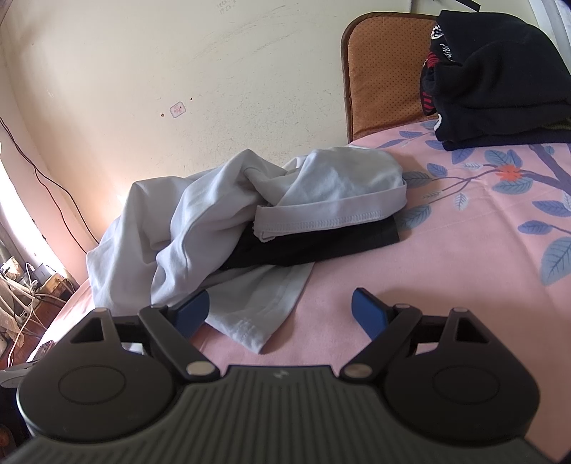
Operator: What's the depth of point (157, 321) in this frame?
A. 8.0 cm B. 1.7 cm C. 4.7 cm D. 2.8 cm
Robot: A.
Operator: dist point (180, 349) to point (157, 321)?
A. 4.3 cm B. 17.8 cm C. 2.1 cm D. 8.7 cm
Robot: C.
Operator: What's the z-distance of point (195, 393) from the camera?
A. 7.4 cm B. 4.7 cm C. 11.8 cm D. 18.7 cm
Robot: B.
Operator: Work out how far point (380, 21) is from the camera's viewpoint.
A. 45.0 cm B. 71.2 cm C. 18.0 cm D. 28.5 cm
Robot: D.
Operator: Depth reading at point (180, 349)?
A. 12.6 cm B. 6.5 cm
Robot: B.
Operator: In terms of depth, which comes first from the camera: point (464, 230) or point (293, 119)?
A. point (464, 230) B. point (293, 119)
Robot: A.
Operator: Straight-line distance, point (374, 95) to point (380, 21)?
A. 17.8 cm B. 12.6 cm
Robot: B.
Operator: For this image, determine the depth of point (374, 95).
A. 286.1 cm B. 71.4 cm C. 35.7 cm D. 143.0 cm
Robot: C.
